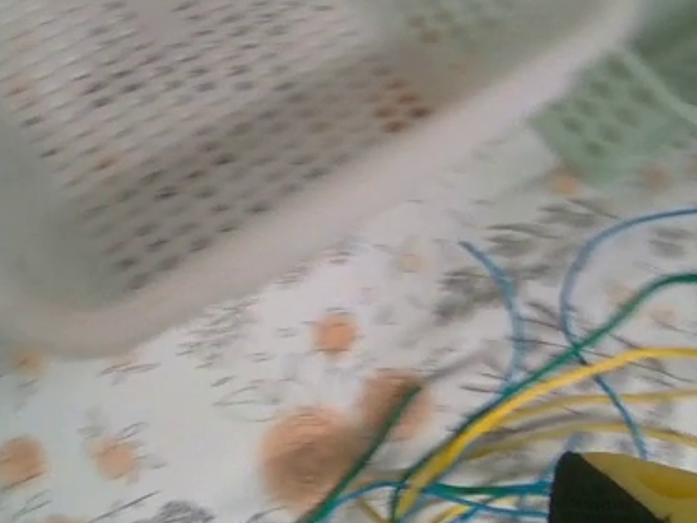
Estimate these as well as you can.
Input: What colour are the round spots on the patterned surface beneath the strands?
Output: The round spots are orange.
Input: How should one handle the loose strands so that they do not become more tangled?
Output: Lift them gently, one at a time.
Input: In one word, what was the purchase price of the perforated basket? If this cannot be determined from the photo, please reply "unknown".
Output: Unknown
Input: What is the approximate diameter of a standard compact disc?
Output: About 12 centimetres.
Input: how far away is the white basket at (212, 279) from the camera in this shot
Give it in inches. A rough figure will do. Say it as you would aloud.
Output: Eight inches
